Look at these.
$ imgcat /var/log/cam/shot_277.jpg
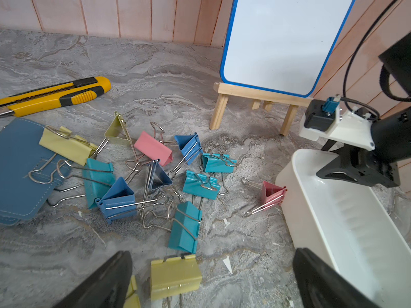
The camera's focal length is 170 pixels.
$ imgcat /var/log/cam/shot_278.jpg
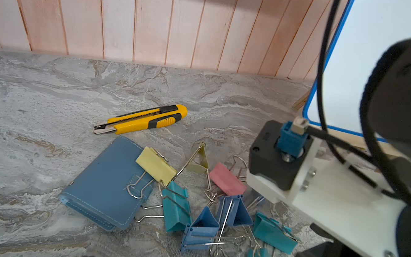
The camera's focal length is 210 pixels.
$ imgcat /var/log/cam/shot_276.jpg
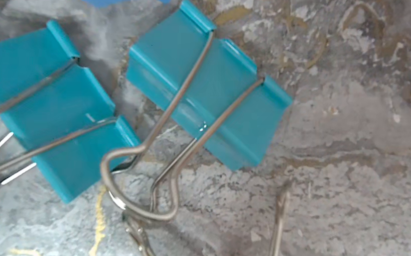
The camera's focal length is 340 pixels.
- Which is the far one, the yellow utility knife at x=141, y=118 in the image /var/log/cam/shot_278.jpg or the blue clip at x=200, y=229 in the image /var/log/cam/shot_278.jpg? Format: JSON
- {"value": "yellow utility knife"}
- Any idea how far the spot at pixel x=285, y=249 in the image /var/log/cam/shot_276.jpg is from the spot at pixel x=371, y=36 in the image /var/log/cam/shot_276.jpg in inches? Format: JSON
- {"value_in": 3}
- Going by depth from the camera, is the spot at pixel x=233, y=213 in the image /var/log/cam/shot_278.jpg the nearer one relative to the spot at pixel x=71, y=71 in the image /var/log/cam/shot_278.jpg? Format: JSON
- {"value": true}
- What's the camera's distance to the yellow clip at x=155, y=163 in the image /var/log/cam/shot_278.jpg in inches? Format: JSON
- {"value_in": 10}
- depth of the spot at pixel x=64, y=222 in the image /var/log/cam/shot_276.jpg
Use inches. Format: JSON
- {"value_in": 5}
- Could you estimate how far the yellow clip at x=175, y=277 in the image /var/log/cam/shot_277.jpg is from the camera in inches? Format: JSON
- {"value_in": 7}
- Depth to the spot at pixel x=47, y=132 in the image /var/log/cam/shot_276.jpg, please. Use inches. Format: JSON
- {"value_in": 4}
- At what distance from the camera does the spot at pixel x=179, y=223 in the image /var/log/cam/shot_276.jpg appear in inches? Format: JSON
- {"value_in": 5}
